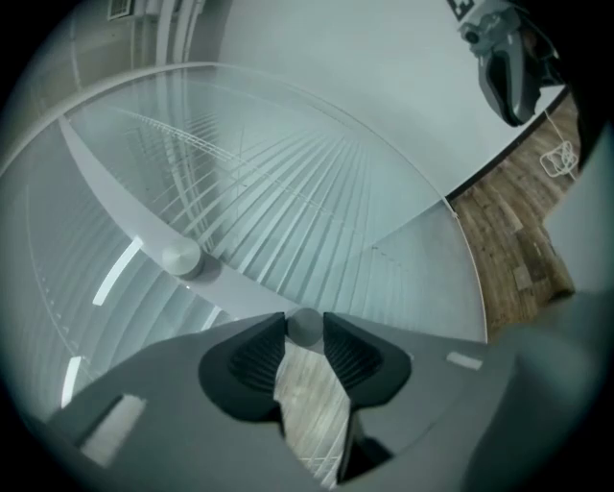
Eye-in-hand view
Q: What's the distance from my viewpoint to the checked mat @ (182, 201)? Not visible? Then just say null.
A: null
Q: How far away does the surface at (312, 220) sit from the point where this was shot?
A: 0.217 metres.
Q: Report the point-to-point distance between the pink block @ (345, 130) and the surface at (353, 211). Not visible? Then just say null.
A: null
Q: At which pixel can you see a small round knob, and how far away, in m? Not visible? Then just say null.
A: (304, 330), 0.105 metres
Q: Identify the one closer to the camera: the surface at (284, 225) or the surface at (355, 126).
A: The surface at (284, 225).
